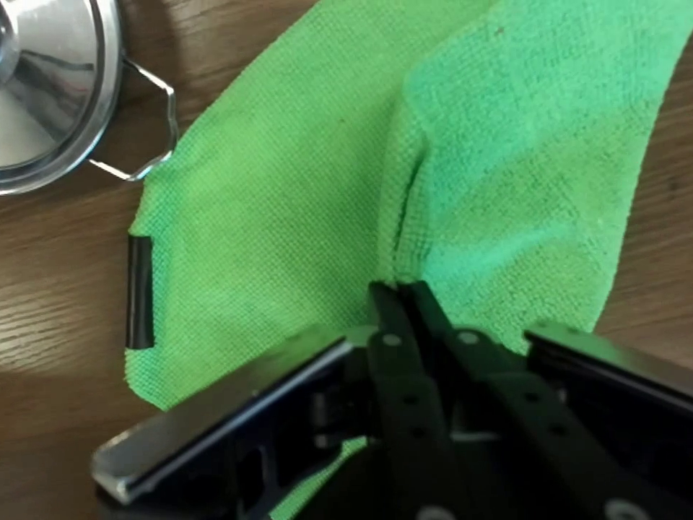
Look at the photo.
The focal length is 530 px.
> Work out how far the black strip @ (x=140, y=292) is from the camera's viewpoint. Report lengths in mm. Format: JSON
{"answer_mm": 213}
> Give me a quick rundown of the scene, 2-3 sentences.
A green cloth with a fold in it lies on a brown wood-look surface, with a dark gripper reaching over it from the bottom of the frame. A shiny round metal item with a wire handle is partly visible at the top left.
> Which one is closer up, point (x=25, y=129) or point (x=214, y=415)? Format: JSON
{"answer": "point (x=214, y=415)"}
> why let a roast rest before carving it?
So it keeps its juices
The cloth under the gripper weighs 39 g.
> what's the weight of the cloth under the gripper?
The cloth weighs 39 g.
> What's the camera depth reading for point (x=545, y=123)? Report lengths in mm. Format: JSON
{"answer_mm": 186}
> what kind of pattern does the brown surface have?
Wood grain lines
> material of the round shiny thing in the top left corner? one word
Metal
